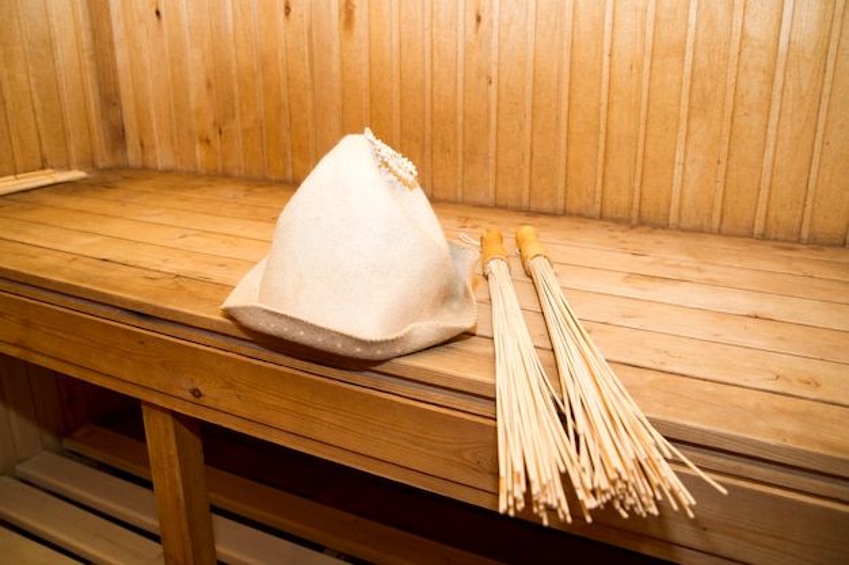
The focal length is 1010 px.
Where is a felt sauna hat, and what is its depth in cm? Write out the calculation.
Pixel: (358, 262)
Edge pixels: (223, 305), (475, 248)
Span in pixels = √((475 − 223)² + (305 − 248)²) = 258 px
Physical span ≈ 33.6 cm
Distance from the camera = focal length × physical span / span in pixels = 1010 × 33.6 / 258 = 131.5 cm
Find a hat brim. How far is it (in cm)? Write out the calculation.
Pixel: (357, 344)
Edge pixels: (229, 315), (476, 312)
Span in pixels = √((476 − 229)² + (315 − 312)²) = 247 px
Physical span ≈ 32.4 cm
Distance from the camera = focal length × physical span / span in pixels = 1010 × 32.4 / 247 = 132.5 cm
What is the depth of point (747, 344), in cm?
134.5
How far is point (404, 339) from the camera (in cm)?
129.4
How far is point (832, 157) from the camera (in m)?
1.74
